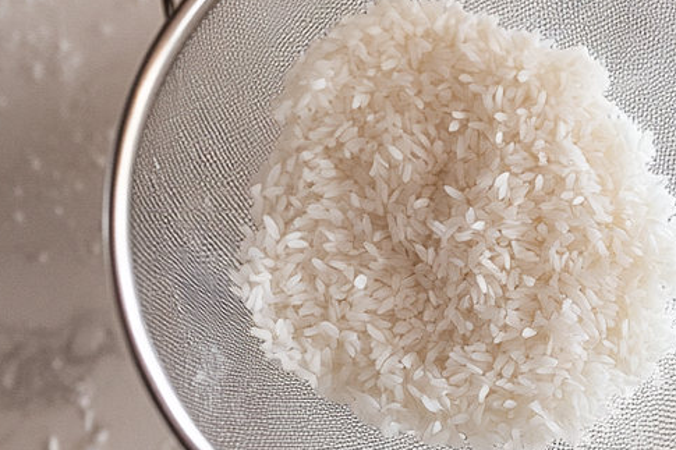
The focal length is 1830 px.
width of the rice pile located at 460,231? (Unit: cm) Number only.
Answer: 12.2
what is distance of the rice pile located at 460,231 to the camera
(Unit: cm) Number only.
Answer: 52.0
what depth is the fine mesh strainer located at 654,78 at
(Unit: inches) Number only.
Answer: 22.5
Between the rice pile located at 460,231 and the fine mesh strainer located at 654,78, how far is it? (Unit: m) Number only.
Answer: 0.090
